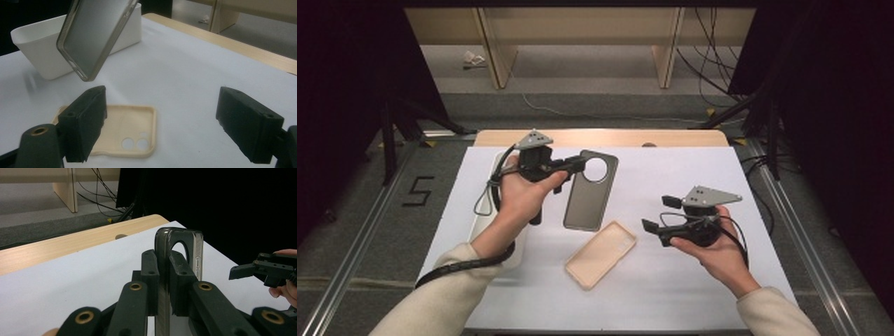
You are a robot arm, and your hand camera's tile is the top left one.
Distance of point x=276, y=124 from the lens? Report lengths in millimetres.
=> approx. 60 millimetres
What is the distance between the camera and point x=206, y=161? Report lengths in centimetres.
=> approx. 19.1 centimetres
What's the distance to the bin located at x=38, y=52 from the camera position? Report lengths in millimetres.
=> approx. 286 millimetres
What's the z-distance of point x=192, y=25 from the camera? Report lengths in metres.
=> approx. 2.042 metres
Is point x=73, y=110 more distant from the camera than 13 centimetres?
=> nope
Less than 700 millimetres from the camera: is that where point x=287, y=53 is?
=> nope
